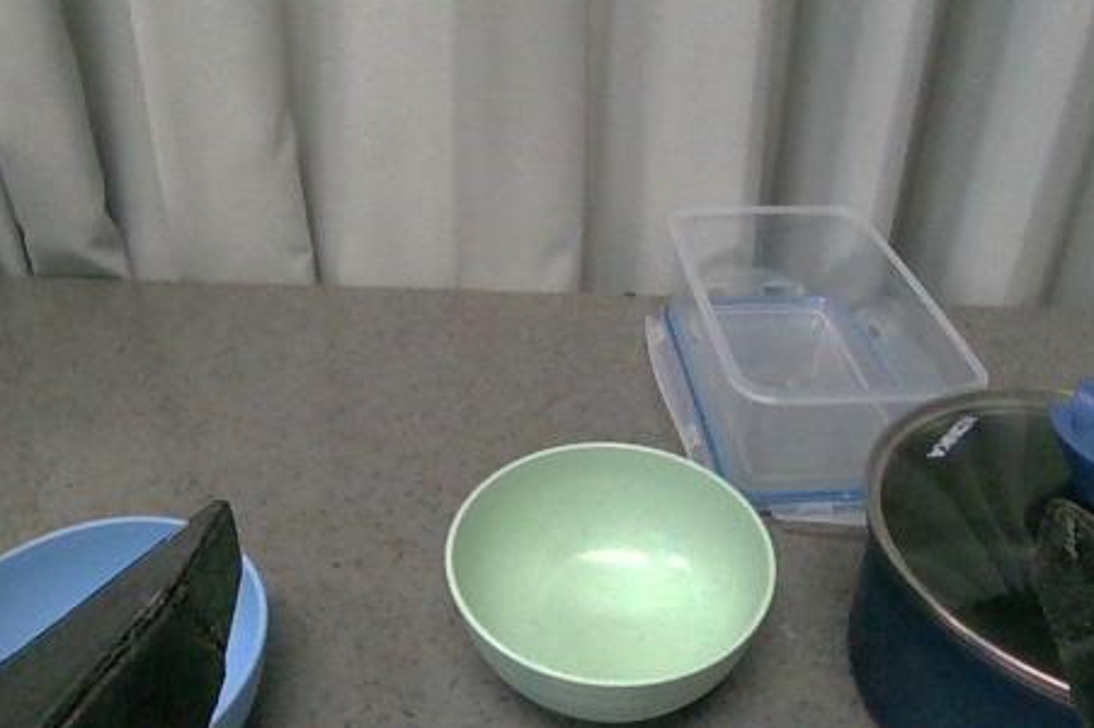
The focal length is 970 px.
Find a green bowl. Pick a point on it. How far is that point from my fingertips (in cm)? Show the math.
Where the fingertips would meet: at (615, 524), depth: about 10.0 cm
Green bowl: at (610, 573), depth: about 45.1 cm
Ahead = object depth - fingertip depth = 45.1 - 10.0 = 35.1 cm
Right of the fingertips: about 2.5 cm
Down from the fingertips: about 10.2 cm
Straight-line distance = sqrt(ahead^2 + right^2 + down^2) = sqrt(35.1^2 + 2.5^2 + 10.2^2) = 36.6 cm
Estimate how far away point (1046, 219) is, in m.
0.67
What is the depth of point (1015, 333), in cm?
67.0
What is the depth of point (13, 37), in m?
0.59
